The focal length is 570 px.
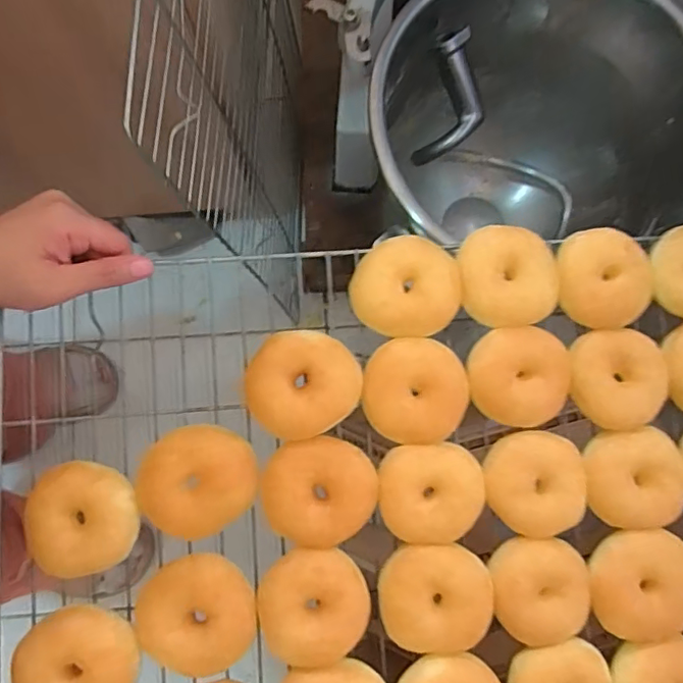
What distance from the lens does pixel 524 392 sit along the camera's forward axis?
0.369 m

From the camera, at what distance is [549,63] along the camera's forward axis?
0.667 meters

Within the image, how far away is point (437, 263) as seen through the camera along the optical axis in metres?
0.372

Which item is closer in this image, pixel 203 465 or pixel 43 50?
pixel 203 465

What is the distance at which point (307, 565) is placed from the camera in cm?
34.7

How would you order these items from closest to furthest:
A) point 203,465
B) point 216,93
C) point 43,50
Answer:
point 203,465, point 216,93, point 43,50

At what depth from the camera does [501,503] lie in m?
0.372

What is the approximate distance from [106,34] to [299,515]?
1.599 feet

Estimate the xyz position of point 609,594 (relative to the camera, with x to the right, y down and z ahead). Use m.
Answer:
(0.172, 0.163, 0.367)

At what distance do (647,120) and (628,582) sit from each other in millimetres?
498

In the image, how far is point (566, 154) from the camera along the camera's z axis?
0.772 metres

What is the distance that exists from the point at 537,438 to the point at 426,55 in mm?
465

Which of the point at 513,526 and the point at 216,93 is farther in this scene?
the point at 216,93

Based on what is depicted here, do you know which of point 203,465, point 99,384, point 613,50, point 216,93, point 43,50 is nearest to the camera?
point 203,465

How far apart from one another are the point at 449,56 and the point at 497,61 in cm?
12.0

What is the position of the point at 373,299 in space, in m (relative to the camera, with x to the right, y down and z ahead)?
(0.021, -0.028, 0.371)

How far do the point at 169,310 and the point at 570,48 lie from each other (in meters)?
0.651

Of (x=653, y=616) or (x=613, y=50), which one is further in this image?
(x=613, y=50)

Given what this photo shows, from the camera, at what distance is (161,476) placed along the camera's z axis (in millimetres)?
349

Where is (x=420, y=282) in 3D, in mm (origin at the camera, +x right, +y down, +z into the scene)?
(52, -38, 371)

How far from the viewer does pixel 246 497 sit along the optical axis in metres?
0.354

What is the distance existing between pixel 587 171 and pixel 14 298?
702 mm

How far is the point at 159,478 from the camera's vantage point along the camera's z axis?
1.145ft
